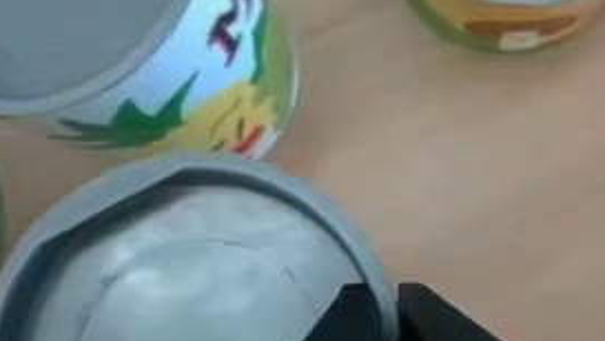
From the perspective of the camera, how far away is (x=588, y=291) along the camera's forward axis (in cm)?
17.8

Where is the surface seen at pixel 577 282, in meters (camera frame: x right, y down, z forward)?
(0.069, 0.028, 0.179)

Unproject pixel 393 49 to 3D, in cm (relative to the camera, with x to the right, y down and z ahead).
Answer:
(2.5, -3.3, 19.8)

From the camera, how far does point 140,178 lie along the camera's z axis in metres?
0.11

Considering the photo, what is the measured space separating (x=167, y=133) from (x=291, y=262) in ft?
0.15

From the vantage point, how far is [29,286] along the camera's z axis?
0.373 feet

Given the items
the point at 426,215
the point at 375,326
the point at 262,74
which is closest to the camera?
the point at 375,326

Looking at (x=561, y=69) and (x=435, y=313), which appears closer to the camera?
(x=435, y=313)

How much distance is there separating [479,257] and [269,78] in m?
0.07

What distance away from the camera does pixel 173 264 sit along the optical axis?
0.11 metres

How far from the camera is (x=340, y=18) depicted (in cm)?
20.2

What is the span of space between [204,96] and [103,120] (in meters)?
0.02

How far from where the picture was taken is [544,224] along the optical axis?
0.18 meters

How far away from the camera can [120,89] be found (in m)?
0.12

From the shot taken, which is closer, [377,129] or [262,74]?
[262,74]

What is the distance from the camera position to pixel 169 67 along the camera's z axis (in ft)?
0.40

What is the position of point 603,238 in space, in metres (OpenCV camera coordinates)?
(0.076, 0.017, 0.180)

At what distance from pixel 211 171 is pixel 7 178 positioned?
121 millimetres

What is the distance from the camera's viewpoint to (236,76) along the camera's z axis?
0.15 meters

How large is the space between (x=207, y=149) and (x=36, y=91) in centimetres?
4.9

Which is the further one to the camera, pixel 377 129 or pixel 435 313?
pixel 377 129

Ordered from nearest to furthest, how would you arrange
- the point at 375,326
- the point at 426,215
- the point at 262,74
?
the point at 375,326 → the point at 262,74 → the point at 426,215
